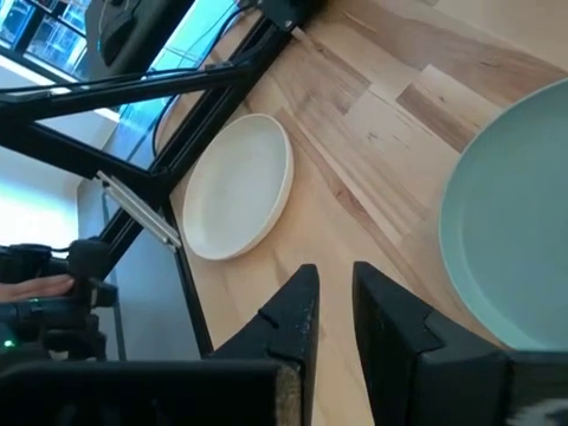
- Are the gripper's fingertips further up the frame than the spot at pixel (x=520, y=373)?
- Yes.
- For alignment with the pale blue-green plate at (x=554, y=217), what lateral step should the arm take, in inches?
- Right 6.2 in.
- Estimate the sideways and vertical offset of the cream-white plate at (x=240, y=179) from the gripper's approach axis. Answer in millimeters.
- Left 82 mm, down 75 mm.
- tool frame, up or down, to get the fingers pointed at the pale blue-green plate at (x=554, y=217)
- Down.
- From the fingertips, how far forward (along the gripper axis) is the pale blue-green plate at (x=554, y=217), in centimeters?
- 13.5 cm.
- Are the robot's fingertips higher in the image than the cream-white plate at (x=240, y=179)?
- No.
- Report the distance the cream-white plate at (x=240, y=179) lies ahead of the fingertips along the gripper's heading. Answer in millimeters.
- 379 mm.
